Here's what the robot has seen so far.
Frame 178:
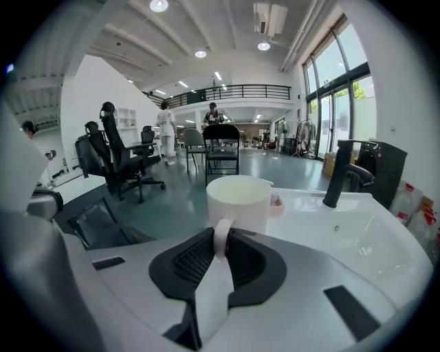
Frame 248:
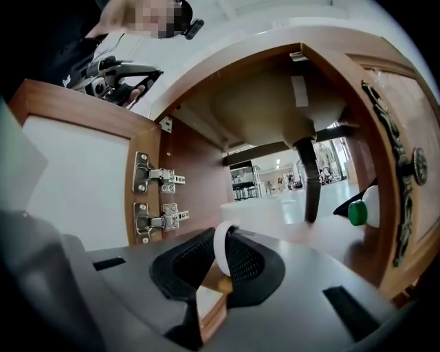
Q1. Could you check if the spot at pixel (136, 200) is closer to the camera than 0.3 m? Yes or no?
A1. Yes.

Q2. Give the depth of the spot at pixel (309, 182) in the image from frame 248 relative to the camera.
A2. Approx. 0.21 m.

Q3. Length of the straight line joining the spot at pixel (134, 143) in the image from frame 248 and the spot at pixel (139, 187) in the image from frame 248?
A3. Approx. 0.08 m.

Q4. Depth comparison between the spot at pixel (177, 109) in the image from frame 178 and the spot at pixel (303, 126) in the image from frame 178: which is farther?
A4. The spot at pixel (177, 109) in the image from frame 178.

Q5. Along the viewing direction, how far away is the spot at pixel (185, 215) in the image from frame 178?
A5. Approx. 0.87 m.

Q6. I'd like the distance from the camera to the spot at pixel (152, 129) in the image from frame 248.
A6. Approx. 0.18 m.

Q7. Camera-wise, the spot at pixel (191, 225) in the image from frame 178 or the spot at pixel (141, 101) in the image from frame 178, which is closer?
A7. The spot at pixel (191, 225) in the image from frame 178.

